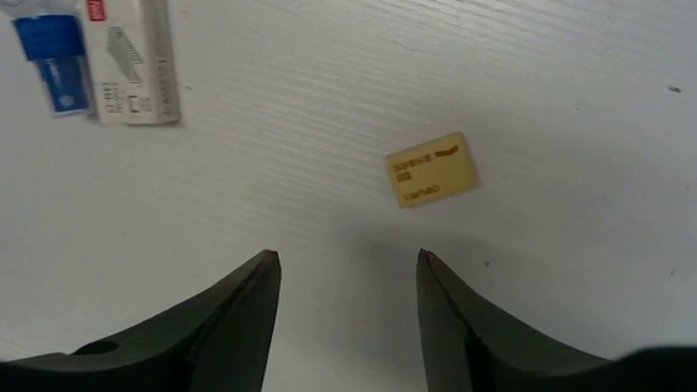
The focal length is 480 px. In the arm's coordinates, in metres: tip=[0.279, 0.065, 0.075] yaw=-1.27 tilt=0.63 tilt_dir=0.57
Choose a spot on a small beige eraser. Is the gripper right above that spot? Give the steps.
Small beige eraser: at (431, 169)
Going straight down, the gripper lands at: (381, 204)
Gap right in the picture ≈ 0.021 m
Gap up in the picture ≈ 0.018 m
Picture right, in the arm's axes = (cos(yaw), sin(yaw)) = (cos(-1.27), sin(-1.27)) = (0.296, -0.955)
Picture up, in the arm's axes = (-sin(yaw), cos(yaw)) = (0.955, 0.296)
Move = gap right · picture right + gap up · picture up = 0.021 · (0.296, -0.955) + 0.018 · (0.955, 0.296) = (0.023, -0.015) m
Target = tip + move = (0.279, 0.065) + (0.023, -0.015) = (0.302, 0.050) m
Distance to move = √(0.023² + (-0.015)²) = 0.027 m
Lined up (within 0.02 m)? 0.027 ≥ 0.02, so no
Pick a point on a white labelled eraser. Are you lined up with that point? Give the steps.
White labelled eraser: at (129, 56)
Going straight down, the gripper lands at: (381, 204)
Gap right in the picture ≈ -0.103 m
Gap up in the picture ≈ 0.061 m
Picture right, in the arm's axes = (cos(yaw), sin(yaw)) = (cos(-1.27), sin(-1.27)) = (0.296, -0.955)
Picture up, in the arm's axes = (-sin(yaw), cos(yaw)) = (0.955, 0.296)
Move = gap right · picture right + gap up · picture up = -0.103 · (0.296, -0.955) + 0.061 · (0.955, 0.296) = (0.028, 0.116) m
Target = tip + move = (0.279, 0.065) + (0.028, 0.116) = (0.307, 0.181) m
Distance to move = √(0.028² + 0.116²) = 0.119 m
Lined up (within 0.02 m)? 0.119 ≥ 0.02, so no
